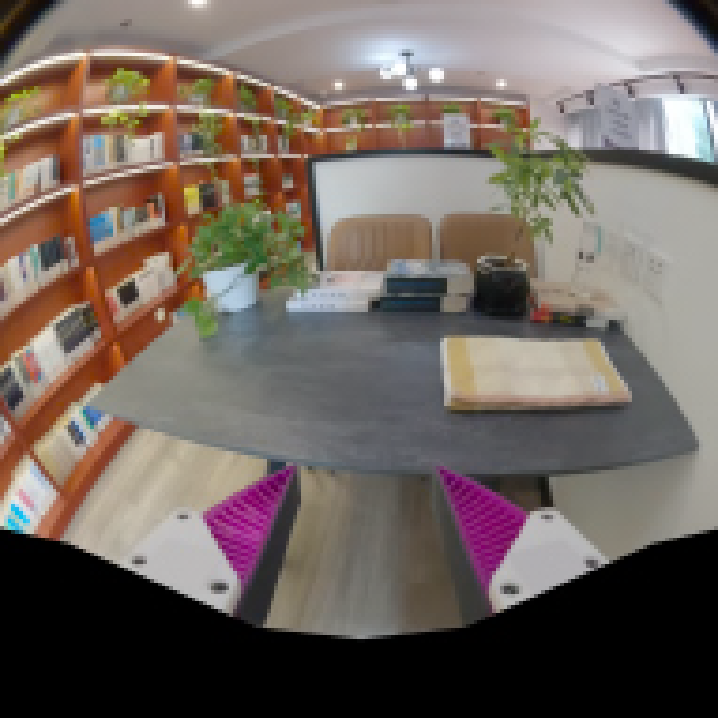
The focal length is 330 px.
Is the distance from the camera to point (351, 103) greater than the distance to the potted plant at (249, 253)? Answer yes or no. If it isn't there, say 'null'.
Yes
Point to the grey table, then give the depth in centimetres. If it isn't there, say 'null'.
(317, 389), 55 cm
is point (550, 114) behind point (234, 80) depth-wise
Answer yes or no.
Yes
